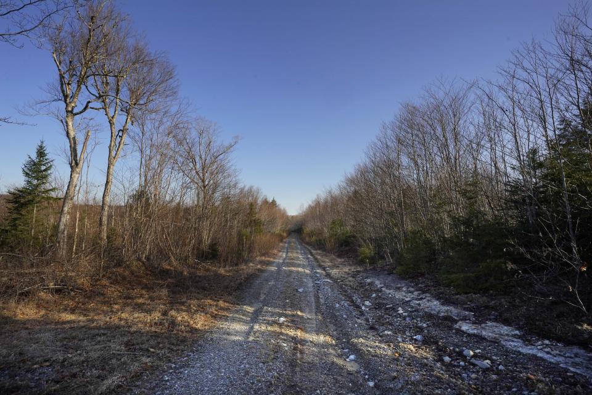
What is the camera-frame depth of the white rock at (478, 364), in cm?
395.3
